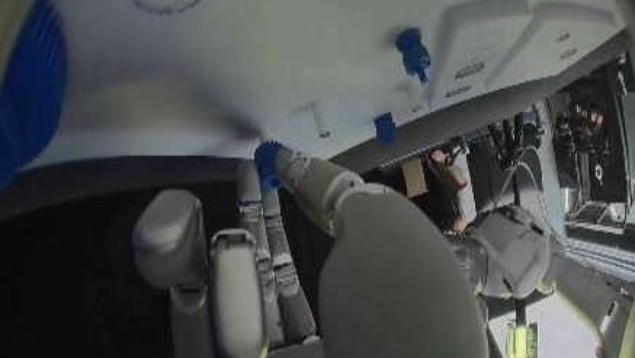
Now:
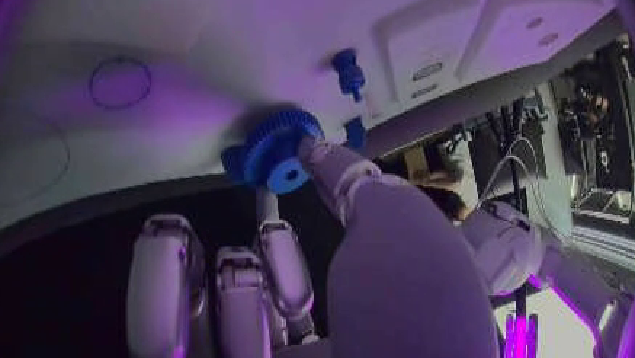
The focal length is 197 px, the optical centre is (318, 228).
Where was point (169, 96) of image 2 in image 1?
[216, 24]
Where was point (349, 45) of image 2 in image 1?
[417, 25]
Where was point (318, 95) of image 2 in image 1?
[369, 76]
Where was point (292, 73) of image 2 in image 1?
[358, 40]
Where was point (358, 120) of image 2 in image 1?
[388, 115]
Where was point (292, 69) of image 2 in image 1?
[361, 35]
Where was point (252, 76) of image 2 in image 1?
[318, 30]
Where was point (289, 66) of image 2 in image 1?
[360, 30]
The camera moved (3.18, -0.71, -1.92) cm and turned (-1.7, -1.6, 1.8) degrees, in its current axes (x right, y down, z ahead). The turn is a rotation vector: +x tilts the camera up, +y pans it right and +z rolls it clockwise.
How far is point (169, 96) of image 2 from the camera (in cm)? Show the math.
Match in image 1: (216, 24)
Lens distortion: too large to triangulate
Depth by eye ≈ 6.4 cm
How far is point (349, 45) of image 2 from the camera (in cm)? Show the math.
Match in image 1: (417, 25)
Lens distortion: too large to triangulate
Depth by eye ≈ 8.1 cm
